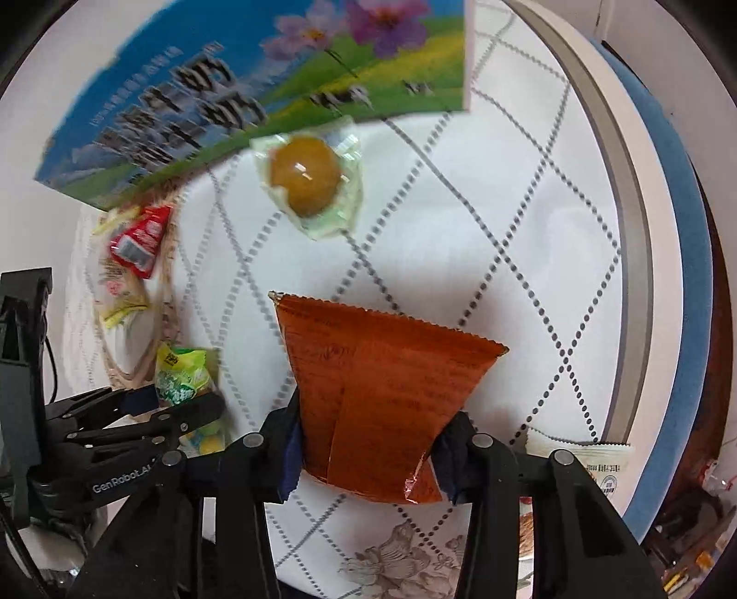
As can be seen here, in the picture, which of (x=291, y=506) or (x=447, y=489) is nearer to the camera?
(x=447, y=489)

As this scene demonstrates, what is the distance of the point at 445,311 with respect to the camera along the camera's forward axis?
12.0cm

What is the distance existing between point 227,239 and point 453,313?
0.449 feet

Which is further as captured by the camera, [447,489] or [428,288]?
[428,288]

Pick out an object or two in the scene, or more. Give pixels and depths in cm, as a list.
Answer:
- milk box (258, 92): 10.3 cm
- orange packet (383, 406): 8.2 cm

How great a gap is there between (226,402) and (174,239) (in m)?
0.135

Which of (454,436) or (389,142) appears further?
(389,142)

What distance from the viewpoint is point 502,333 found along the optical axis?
4.46 inches

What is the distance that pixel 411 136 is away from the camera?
0.422 feet

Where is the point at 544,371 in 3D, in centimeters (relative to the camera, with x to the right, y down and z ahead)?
(7.8, 2.6, 10.8)

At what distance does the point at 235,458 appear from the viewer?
0.219 feet

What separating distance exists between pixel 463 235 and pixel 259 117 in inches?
4.99

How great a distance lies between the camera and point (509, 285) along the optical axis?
11.3 centimetres

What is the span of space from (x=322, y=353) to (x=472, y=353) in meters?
0.044

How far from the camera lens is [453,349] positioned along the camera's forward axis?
0.077m

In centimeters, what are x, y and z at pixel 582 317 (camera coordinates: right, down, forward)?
(9.7, 0.3, 10.3)

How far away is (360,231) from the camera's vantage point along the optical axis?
0.131m

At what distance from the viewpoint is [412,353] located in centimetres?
8.0
